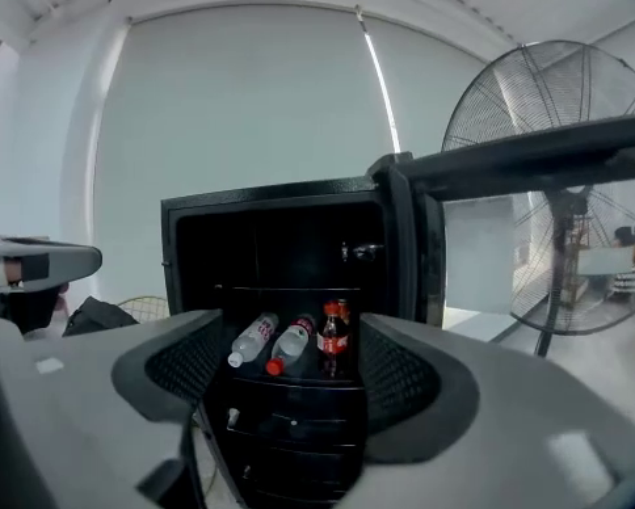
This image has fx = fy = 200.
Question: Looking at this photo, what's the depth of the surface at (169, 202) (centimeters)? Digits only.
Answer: 25.7

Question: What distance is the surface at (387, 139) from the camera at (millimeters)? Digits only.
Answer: 972

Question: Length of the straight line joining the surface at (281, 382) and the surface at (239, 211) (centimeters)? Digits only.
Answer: 34.3

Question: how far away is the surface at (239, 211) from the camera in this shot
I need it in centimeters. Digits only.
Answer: 25.2

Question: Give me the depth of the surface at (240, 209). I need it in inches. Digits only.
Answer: 9.8

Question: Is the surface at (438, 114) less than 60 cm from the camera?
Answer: no

